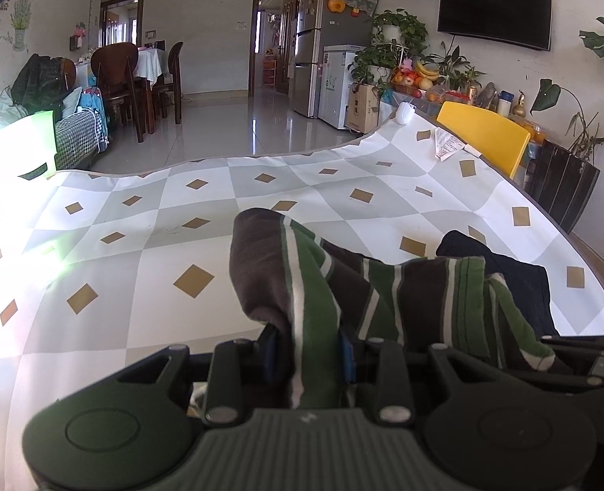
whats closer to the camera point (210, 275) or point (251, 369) Point (251, 369)
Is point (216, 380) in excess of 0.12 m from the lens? No
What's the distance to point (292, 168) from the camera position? ~0.795 m
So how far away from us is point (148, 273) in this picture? ~0.366 m
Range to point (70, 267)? ~0.365 m
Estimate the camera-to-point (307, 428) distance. ~0.054 m
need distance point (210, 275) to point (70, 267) ~0.258 m
